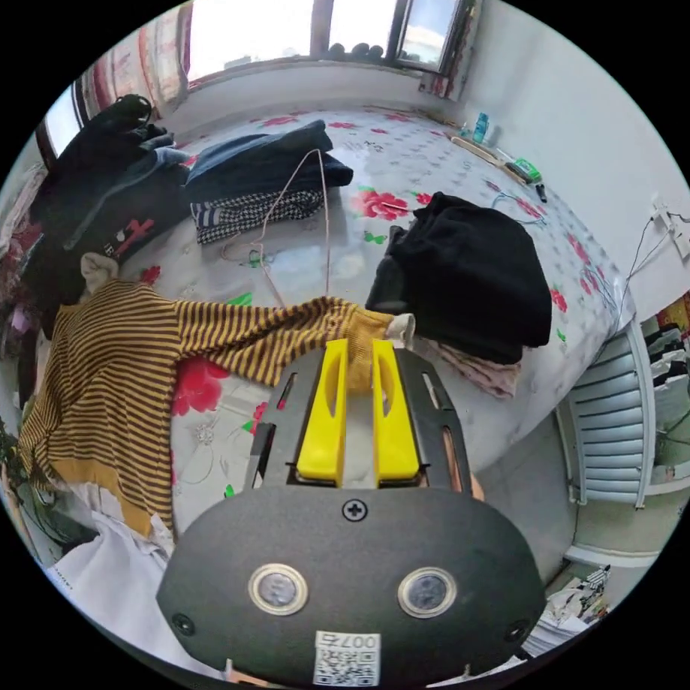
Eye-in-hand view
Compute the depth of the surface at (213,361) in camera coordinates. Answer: In this image, the depth of the surface at (213,361) is roughly 32 centimeters.
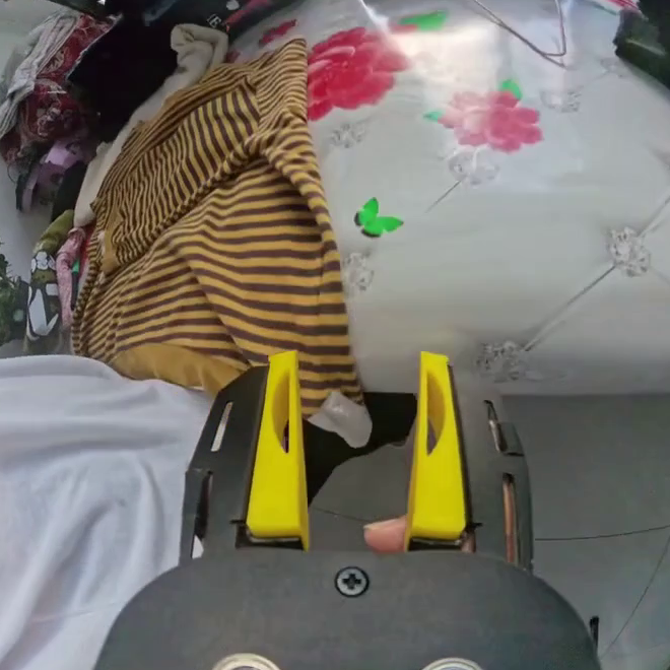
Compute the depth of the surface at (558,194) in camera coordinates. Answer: In this image, the depth of the surface at (558,194) is roughly 15 centimeters.
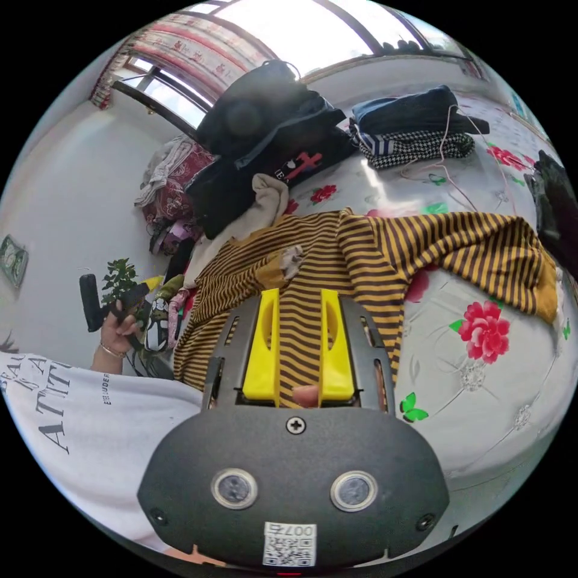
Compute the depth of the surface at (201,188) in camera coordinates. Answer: In this image, the depth of the surface at (201,188) is roughly 59 centimeters.
